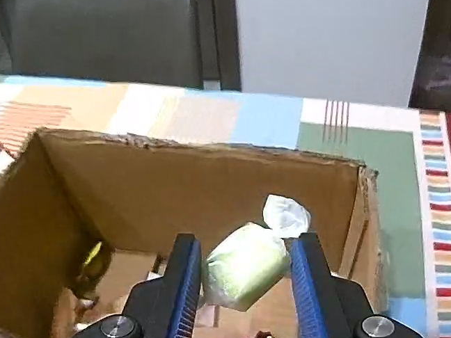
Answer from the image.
Input: What would you say the width of the pale green snack is in centimeters?
Output: approximately 1.9 centimetres
Input: i need the depth for the cardboard box
Use centimeters.
Output: approximately 31.8 centimetres
